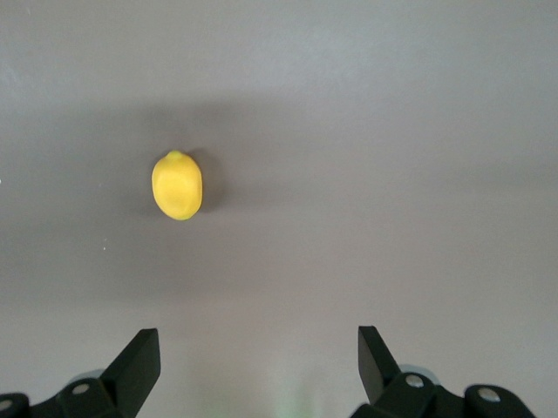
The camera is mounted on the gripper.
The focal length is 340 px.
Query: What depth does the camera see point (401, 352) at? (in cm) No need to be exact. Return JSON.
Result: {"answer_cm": 60}
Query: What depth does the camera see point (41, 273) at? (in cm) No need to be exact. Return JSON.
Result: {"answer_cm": 51}
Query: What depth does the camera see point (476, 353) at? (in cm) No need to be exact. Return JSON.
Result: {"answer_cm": 60}
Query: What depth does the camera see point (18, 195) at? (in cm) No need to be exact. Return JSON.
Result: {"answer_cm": 46}
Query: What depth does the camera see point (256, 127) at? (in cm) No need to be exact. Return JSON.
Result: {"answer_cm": 45}
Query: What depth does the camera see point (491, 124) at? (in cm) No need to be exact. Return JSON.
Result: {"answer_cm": 46}
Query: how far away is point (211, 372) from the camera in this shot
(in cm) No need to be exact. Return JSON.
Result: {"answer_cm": 59}
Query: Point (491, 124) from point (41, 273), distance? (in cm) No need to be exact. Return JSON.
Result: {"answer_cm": 69}
